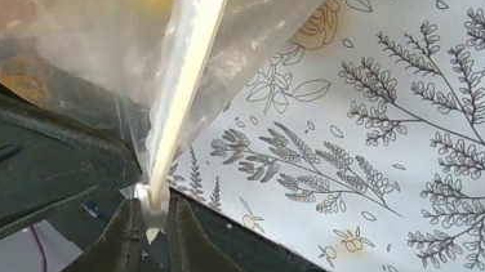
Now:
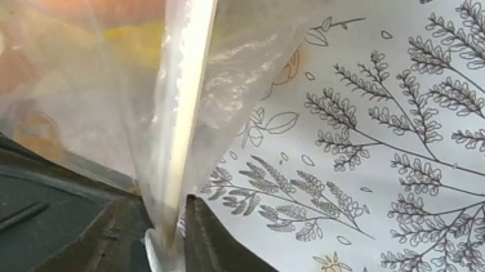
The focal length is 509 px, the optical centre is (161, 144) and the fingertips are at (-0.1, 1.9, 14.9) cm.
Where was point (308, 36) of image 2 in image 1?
[350, 0]
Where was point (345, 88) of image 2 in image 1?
[387, 59]
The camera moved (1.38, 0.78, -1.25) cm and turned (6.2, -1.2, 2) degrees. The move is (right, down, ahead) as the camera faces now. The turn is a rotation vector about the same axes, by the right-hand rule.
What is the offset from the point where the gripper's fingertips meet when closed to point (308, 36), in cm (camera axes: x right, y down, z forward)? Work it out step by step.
Match in image 1: (350, 0)
Lens distortion: small
Without the rotation = (350, 0) rotated by (-6.2, 1.2, -2) degrees = (353, 51)
Shift in x = 353 - 308 = 45 px
Pixels from centre = 353 - 161 = 192 px
Depth = (focal length * move right - pixels from centre * move ahead) / shift = (509 * 1.38 - 192 * (-1.25)) / 45 = (702.42 - (-240)) / 45 = 942.42 / 45 = 20.9 cm
Right of the camera = (x - centre x) * depth / focal length = (308 - 161) * 20.9 / 509 = 6.0 cm
Down from the camera = (y - centre y) * depth / focal length = (36 - 144) * 20.9 / 509 = -4.4 cm
Offset = (right, down, depth) - fingertips = (6.0, -4.4, 20.9) - (-0.1, 1.9, 14.9) = (6.1, -6.3, 6.0) cm
Between the fingers? no
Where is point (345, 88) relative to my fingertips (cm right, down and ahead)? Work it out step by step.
Match in image 1: (387, 59)
Lens distortion: small
Without the rotation = (387, 59) rotated by (-6.2, 1.2, -2) degrees = (395, 106)
Shift in x = 395 - 345 = 50 px
Pixels from centre = 395 - 161 = 234 px
Depth = (focal length * move right - pixels from centre * move ahead) / shift = (509 * 1.38 - 234 * (-1.25)) / 50 = (702.42 - (-292.5)) / 50 = 994.92 / 50 = 19.9 cm
Right of the camera = (x - centre x) * depth / focal length = (345 - 161) * 19.9 / 509 = 7.2 cm
Down from the camera = (y - centre y) * depth / focal length = (88 - 144) * 19.9 / 509 = -2.2 cm
Offset = (right, down, depth) - fingertips = (7.2, -2.2, 19.9) - (-0.1, 1.9, 14.9) = (7.3, -4.1, 5.0) cm
Between the fingers? no
